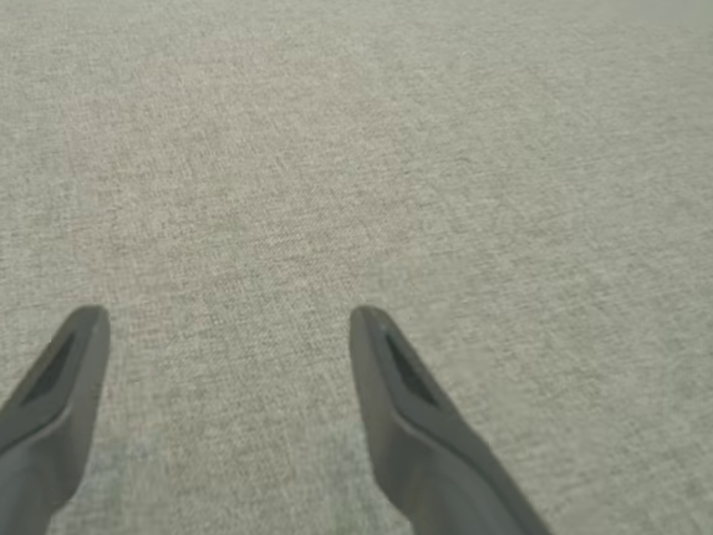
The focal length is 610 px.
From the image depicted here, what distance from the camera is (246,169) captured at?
184 mm

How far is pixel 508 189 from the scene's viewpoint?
0.198 metres

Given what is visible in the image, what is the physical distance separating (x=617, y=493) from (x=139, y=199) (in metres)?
0.134

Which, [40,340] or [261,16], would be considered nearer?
[40,340]

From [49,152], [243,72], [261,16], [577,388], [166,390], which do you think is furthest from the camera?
[261,16]

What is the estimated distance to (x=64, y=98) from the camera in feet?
0.646

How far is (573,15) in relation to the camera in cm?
31.8

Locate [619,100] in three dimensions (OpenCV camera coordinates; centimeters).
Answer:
(9.5, -6.2, 25.3)

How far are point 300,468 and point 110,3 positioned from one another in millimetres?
243

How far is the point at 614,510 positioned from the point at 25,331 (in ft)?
0.429

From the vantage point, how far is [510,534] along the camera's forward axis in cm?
6.9

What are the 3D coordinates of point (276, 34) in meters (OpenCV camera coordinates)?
(-0.033, -0.099, 0.259)

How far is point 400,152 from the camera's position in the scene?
0.668 ft

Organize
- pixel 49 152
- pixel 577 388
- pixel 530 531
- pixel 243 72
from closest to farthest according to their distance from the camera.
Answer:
pixel 530 531 → pixel 577 388 → pixel 49 152 → pixel 243 72

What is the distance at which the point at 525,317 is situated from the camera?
163 millimetres

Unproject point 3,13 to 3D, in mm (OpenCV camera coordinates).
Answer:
(-156, -116, 248)

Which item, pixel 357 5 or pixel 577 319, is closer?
pixel 577 319

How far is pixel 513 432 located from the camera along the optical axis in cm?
14.0

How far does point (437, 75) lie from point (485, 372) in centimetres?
13.8

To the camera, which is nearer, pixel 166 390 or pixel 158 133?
pixel 166 390

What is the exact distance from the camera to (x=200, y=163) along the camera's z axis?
7.18 inches
